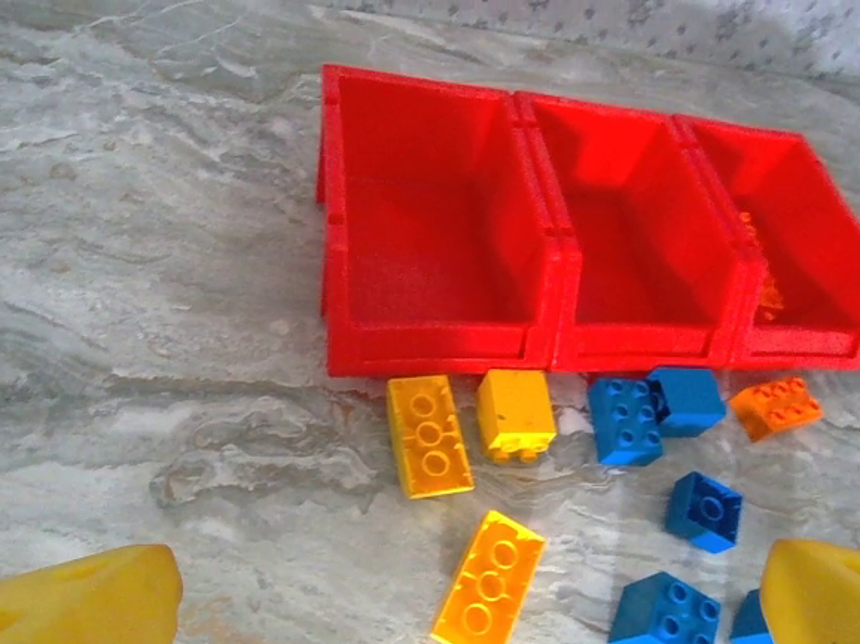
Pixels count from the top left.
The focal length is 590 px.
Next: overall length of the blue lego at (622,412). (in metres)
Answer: 0.050 m
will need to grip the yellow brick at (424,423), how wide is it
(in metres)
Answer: 0.034 m
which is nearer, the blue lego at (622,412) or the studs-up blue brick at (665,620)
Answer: the studs-up blue brick
